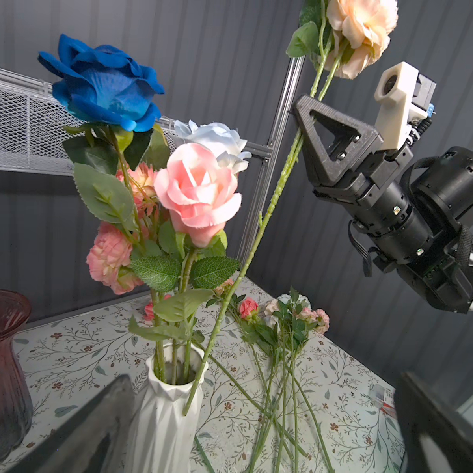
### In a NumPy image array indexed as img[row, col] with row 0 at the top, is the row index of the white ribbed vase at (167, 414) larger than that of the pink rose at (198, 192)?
yes

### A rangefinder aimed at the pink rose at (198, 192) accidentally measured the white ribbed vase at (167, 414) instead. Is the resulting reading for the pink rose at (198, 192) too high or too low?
too high

